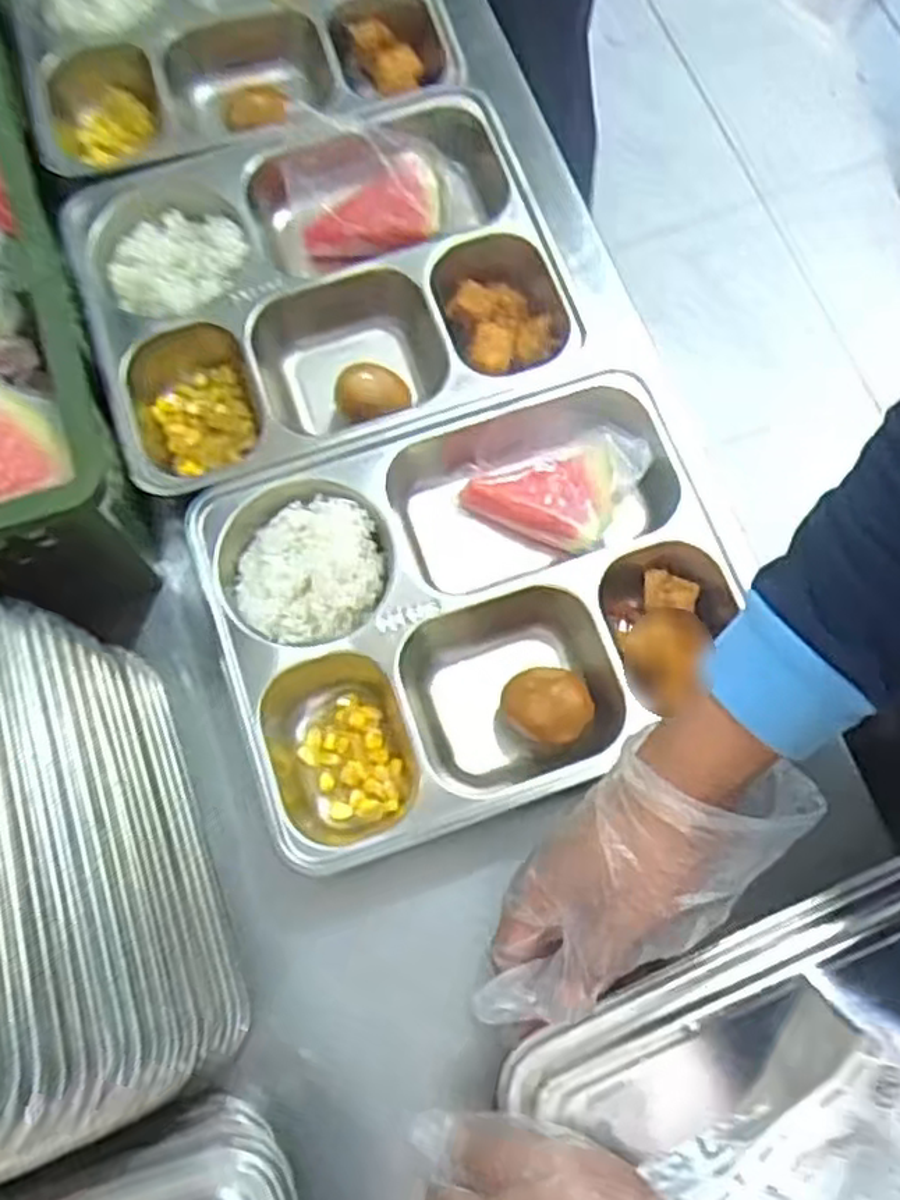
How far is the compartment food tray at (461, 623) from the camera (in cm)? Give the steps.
Endpoints: (233, 701), (721, 539)
Actual size ≈ 29.3 cm
Apparent size = √((721 - 233)² + (701 - 539)²) = 514 px
Focal length ≈ 910 px
Depth = focal length · actual size / apparent size = 910 · 29.3 / 514 = 51.9 cm
